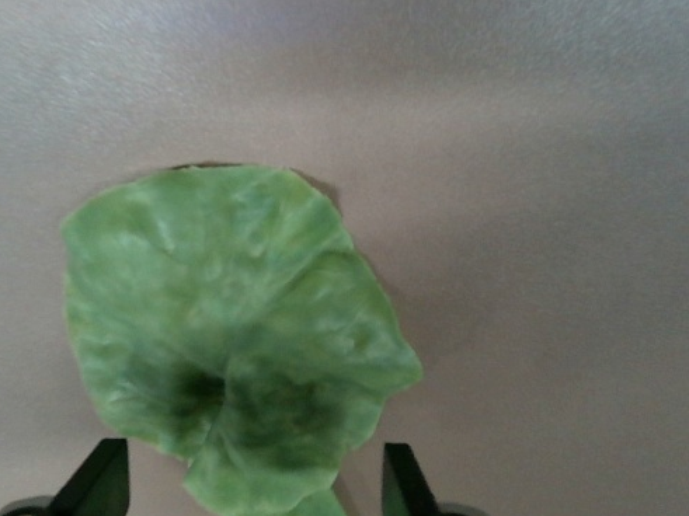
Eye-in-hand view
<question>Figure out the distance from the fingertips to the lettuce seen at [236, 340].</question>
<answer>4.3 cm</answer>
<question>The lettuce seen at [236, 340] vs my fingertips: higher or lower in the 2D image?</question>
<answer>higher</answer>
